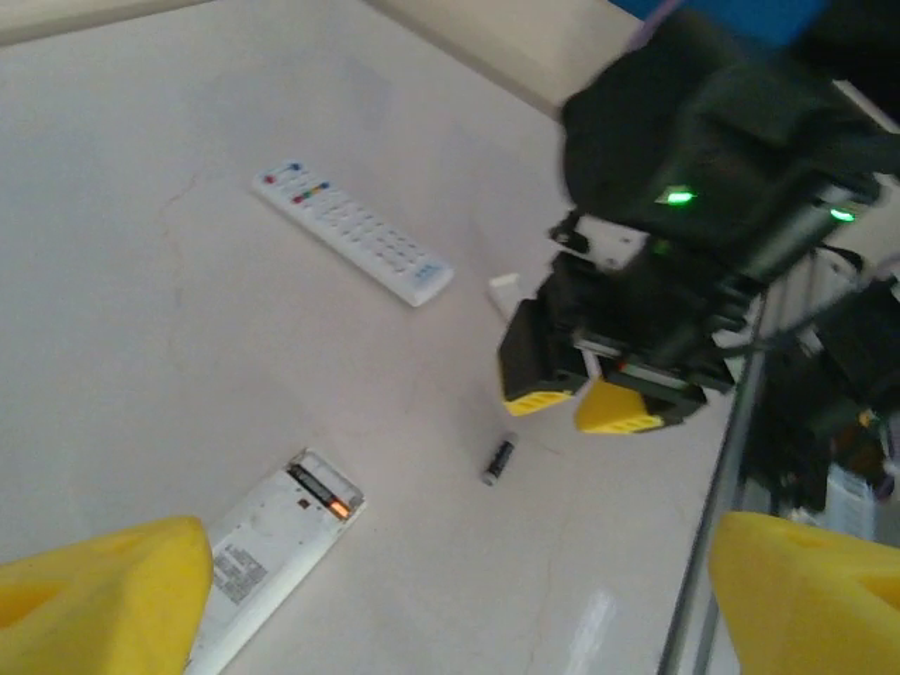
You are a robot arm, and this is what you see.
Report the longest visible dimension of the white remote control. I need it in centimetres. 17.6 cm
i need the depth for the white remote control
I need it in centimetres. 43.6 cm
